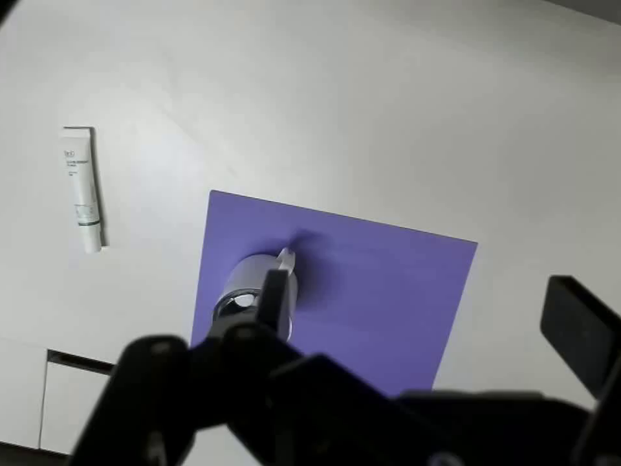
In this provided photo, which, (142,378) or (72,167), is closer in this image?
(142,378)

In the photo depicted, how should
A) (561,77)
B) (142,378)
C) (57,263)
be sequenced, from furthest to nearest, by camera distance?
(57,263)
(561,77)
(142,378)

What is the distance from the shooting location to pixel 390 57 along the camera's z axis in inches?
19.57

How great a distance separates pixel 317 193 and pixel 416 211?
11.7 centimetres

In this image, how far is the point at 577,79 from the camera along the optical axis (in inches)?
19.55

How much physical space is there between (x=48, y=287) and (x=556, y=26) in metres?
0.658

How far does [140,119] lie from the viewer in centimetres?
53.0

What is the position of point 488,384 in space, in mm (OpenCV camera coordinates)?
(241, 206, 633)

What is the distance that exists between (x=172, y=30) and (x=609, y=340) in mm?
497

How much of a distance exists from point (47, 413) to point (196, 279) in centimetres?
30.7

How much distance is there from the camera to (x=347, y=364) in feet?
2.065

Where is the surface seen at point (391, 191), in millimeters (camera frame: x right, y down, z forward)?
(94, -48, 546)

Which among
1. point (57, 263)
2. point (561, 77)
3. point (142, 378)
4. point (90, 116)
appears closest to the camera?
point (142, 378)

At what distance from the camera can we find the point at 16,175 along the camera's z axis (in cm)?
55.9

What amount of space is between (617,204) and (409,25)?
1.047 feet

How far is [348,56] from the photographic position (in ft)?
1.635

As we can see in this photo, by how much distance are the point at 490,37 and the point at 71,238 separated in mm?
527

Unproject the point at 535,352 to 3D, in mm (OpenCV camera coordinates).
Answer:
(297, 157, 613)

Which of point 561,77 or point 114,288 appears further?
point 114,288

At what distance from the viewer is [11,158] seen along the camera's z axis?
55.2 cm

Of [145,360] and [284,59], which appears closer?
[145,360]

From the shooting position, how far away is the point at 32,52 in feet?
1.679

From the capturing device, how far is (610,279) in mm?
574
